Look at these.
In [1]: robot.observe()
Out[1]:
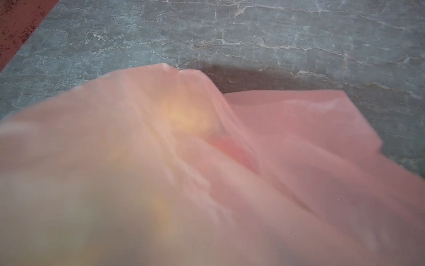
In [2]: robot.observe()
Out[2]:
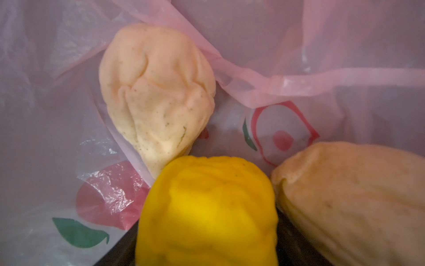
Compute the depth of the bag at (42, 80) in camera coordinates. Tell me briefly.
Close to 0.159 m.

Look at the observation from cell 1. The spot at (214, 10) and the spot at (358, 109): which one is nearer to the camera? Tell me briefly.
the spot at (358, 109)

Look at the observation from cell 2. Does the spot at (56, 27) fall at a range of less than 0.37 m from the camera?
yes

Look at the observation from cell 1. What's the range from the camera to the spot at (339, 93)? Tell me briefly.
It's 0.187 m away.

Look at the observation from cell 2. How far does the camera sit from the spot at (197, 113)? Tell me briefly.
The spot at (197, 113) sits about 0.085 m away.

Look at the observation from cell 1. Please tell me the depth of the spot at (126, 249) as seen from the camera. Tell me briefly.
Estimated at 0.063 m.

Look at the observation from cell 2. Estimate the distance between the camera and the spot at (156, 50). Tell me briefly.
That's 0.073 m.

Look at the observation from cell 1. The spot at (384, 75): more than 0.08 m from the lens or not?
yes

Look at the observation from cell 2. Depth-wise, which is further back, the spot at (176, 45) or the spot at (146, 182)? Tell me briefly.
The spot at (146, 182), I'd say.

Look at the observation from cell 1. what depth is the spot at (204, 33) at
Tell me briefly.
0.242 m from the camera.

